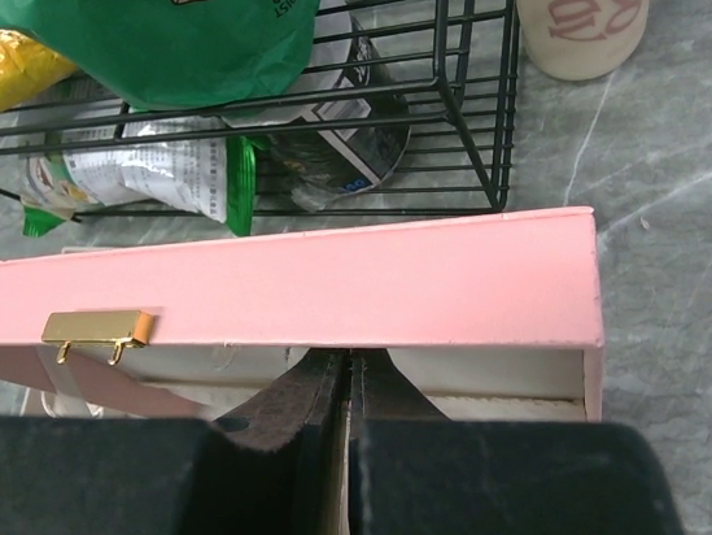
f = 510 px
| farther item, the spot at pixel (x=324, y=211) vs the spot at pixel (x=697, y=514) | the spot at pixel (x=324, y=211) |
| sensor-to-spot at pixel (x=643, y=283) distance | 29.9 centimetres |
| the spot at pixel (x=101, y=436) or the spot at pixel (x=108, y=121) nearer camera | the spot at pixel (x=101, y=436) |
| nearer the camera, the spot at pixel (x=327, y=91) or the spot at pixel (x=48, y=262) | the spot at pixel (x=48, y=262) |
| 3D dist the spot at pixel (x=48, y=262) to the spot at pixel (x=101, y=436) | 14.4 centimetres |
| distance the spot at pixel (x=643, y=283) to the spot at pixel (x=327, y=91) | 21.8 centimetres |
